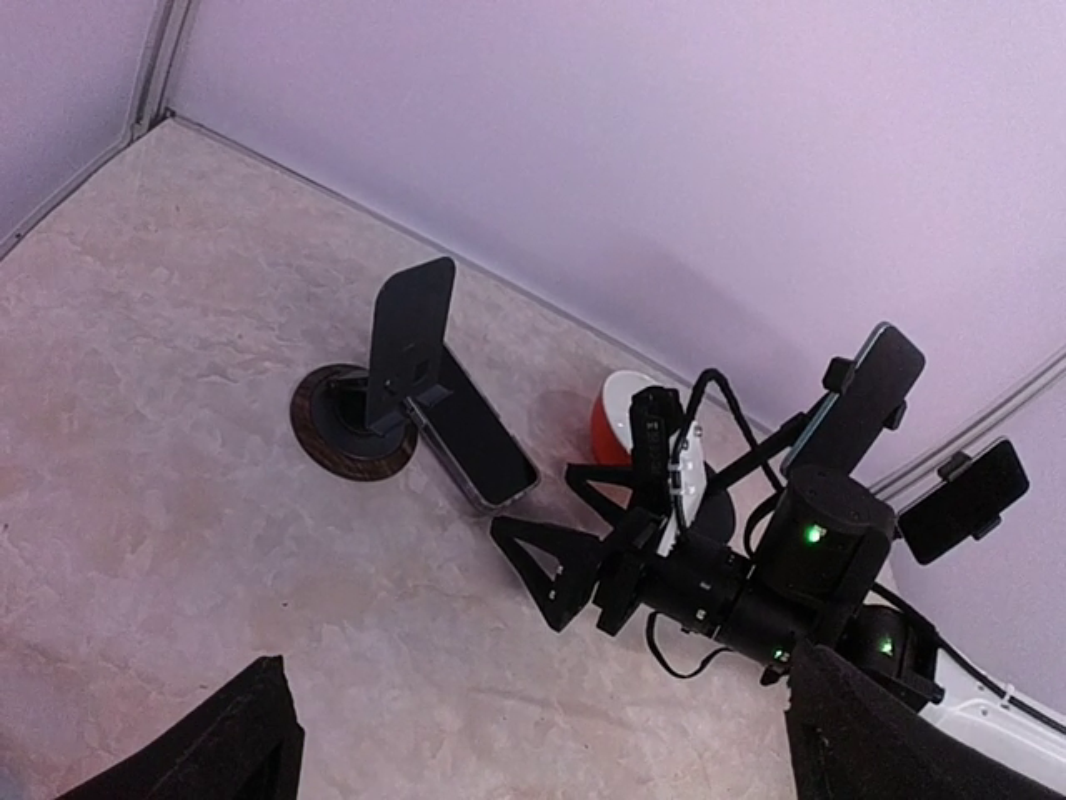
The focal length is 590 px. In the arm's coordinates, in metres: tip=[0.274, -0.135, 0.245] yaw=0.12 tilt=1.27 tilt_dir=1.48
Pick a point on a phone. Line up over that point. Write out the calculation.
Phone: at (460, 425)
Going straight down, the gripper lands at: (276, 768)
Gap right in the image ≈ 0.081 m
Gap up in the image ≈ 0.257 m
Image right, in the arm's axes = (cos(yaw), sin(yaw)) = (cos(0.12), sin(0.12)) = (0.993, 0.120)
Image up, in the arm's axes = (-sin(yaw), cos(yaw)) = (-0.120, 0.993)
Move = gap right × image right + gap up × image up = 0.081 × (0.993, 0.120) + 0.257 × (-0.120, 0.993) = (0.050, 0.265) m
Target = tip + move = (0.274, -0.135) + (0.050, 0.265) = (0.324, 0.130) m
Distance to move = √(0.050² + 0.265²) = 0.270 m
Lined up already (within 0.02 m)? 0.270 ≥ 0.02, so no
